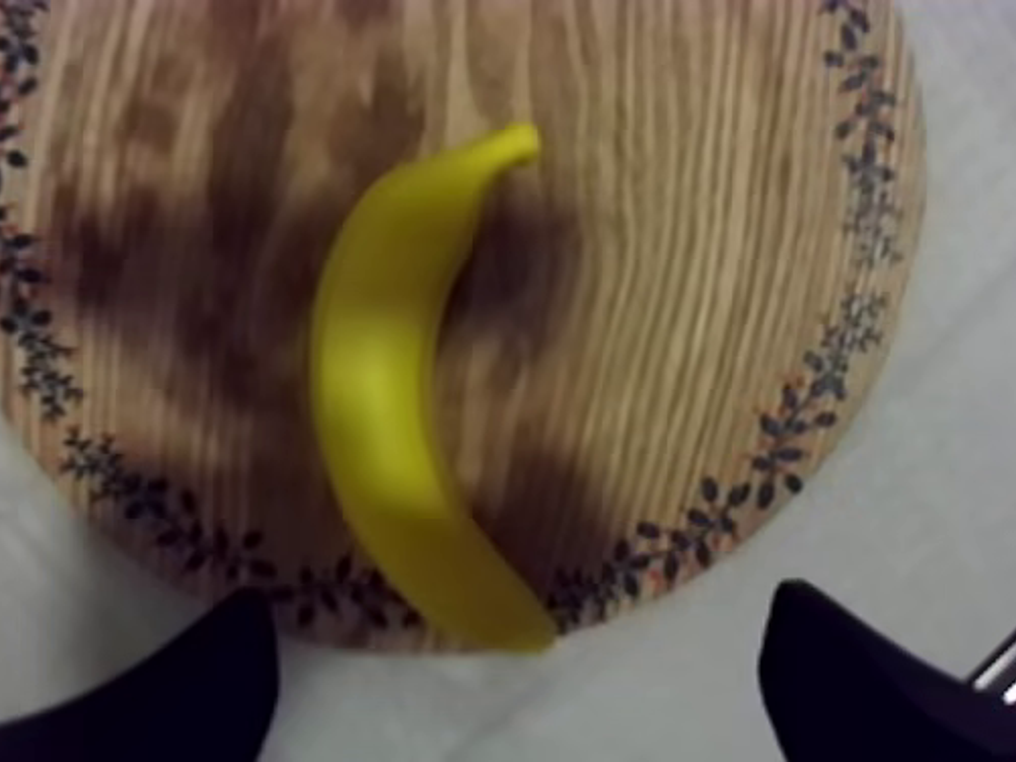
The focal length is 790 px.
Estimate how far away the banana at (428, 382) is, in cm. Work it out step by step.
True size ≈ 13.6 cm
Edge pixels: (421, 162), (436, 627)
Size in the image = √((436 - 421)² + (627 - 162)²) = 465 px
Depth = focal length × true size / size in the image = 790 × 13.6 / 465 = 23.1 cm
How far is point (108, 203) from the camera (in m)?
0.220
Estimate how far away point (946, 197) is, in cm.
24.4
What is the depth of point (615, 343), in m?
0.242
